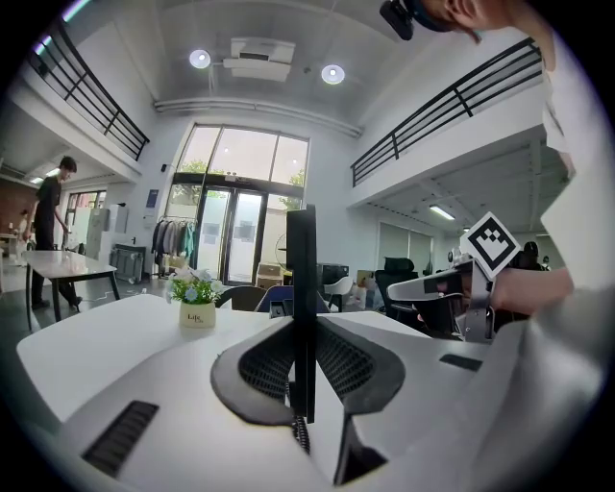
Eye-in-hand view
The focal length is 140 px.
Question: Not the pixel distance, the real one: how far is the point at (351, 239) from the point at (357, 265) (m)? Round it.
Answer: 0.7

Question: Determine the additional camera distance of the point at (361, 123) over the point at (405, 166). [m] Round it.
Answer: 1.4

Question: What's the camera depth reading for the point at (210, 221) (m)? Round it.
Answer: 3.2

Question: What is the depth value of the point at (357, 265) (m)? Round it.
Answer: 3.8

